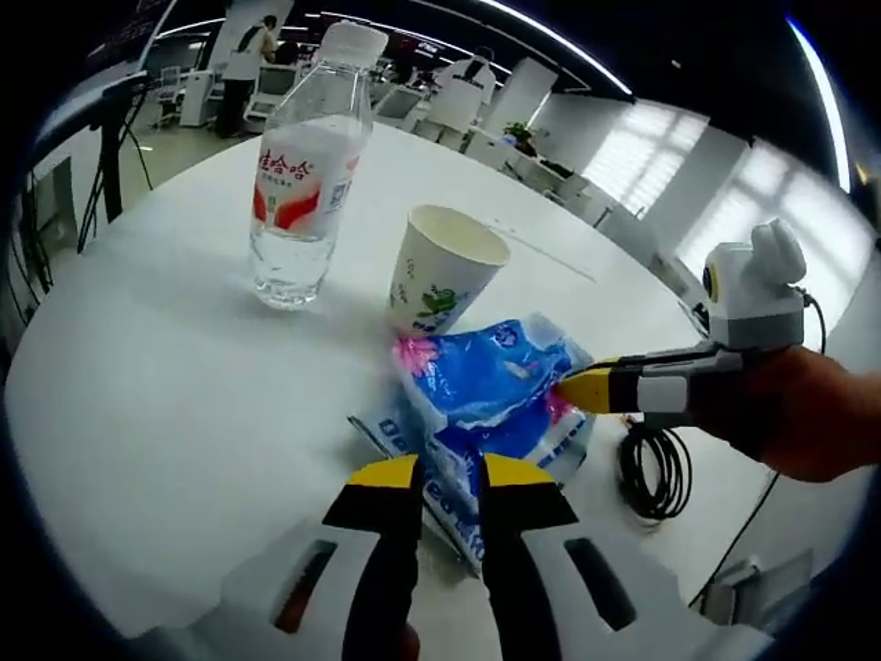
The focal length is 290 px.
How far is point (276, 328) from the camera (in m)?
0.17
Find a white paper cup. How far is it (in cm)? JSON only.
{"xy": [443, 276], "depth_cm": 16.7}
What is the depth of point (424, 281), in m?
0.17
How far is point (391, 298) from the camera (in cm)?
20.2
